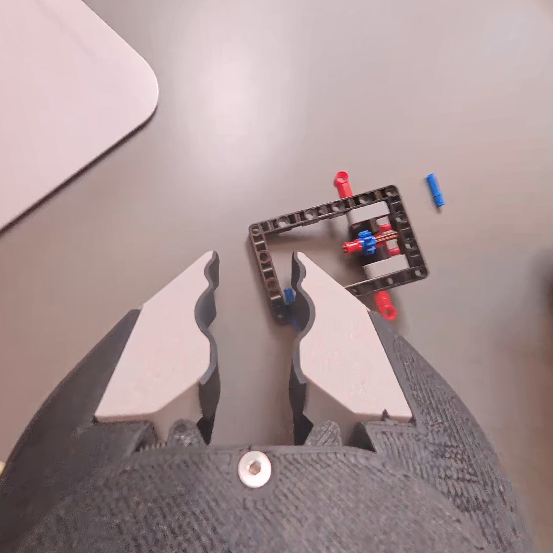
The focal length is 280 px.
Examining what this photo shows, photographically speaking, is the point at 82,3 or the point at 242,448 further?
the point at 82,3

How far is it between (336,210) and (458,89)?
17.7 centimetres

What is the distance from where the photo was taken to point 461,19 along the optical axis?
0.260 m

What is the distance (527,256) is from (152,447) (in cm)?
27.5

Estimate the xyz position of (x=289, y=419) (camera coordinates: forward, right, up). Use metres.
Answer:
(0.148, 0.005, -0.077)

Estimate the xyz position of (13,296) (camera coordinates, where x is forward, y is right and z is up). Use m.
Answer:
(0.121, -0.125, -0.010)

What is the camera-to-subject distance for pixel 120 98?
0.152 meters

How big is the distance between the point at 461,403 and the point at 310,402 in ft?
0.115

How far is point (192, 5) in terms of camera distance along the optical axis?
0.182 m

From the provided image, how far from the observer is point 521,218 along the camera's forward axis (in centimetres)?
23.0

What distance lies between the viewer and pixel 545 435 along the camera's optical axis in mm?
194

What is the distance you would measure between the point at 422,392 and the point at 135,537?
6.6 centimetres

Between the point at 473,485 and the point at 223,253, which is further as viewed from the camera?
the point at 223,253

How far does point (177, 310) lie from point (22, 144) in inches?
5.16

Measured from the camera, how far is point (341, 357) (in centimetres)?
7.8

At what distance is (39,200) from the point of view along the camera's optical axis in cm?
13.0

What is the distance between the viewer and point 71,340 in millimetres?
125

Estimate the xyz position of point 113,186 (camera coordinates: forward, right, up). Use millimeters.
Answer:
(144, -90, 48)

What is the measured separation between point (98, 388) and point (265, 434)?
4.05 inches

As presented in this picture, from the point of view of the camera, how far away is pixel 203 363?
0.073 m
